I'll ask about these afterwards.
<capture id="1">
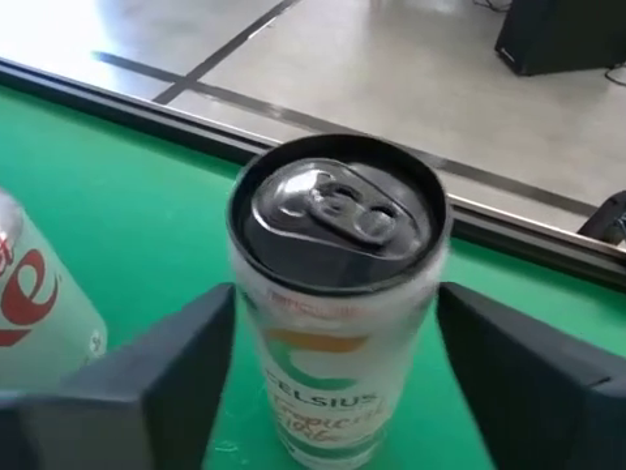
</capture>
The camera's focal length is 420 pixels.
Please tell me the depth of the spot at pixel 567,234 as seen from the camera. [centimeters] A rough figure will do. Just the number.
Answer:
29
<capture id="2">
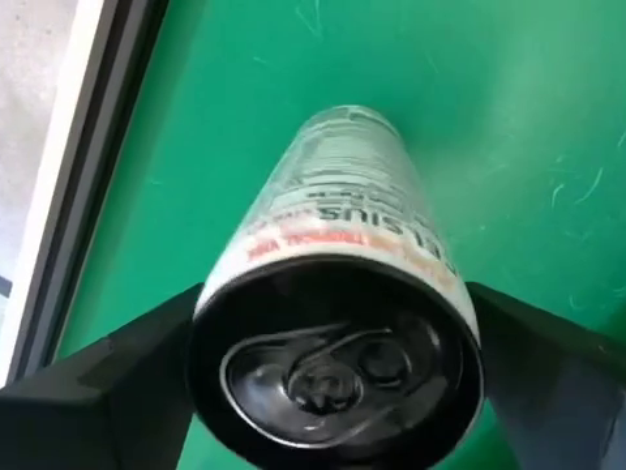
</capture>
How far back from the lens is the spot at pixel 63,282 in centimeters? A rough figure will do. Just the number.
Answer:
27
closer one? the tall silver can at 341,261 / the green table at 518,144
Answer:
tall silver can
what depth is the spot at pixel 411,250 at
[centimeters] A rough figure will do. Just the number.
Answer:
8
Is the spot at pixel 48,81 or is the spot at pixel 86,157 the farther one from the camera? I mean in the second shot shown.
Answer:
spot at pixel 48,81
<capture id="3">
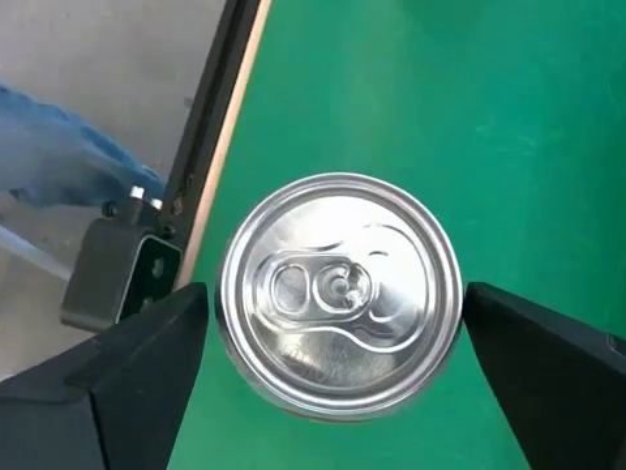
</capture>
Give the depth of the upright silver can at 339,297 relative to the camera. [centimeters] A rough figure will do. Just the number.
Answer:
10
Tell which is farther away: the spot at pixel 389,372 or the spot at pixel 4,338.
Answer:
spot at pixel 4,338
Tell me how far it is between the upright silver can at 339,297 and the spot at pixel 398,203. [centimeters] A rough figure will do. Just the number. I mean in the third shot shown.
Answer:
3
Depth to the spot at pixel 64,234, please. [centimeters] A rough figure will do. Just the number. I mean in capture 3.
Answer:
107
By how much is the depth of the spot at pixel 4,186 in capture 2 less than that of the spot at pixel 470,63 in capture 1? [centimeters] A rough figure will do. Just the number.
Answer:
70
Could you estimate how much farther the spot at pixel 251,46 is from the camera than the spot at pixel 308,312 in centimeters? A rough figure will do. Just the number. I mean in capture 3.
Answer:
15
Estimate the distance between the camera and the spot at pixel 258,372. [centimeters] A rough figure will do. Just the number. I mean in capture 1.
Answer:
23
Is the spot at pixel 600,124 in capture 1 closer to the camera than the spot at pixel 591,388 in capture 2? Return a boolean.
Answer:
False
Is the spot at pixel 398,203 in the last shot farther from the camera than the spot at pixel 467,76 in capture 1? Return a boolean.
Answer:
False
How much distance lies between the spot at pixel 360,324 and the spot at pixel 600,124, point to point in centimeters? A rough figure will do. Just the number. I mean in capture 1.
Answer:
197
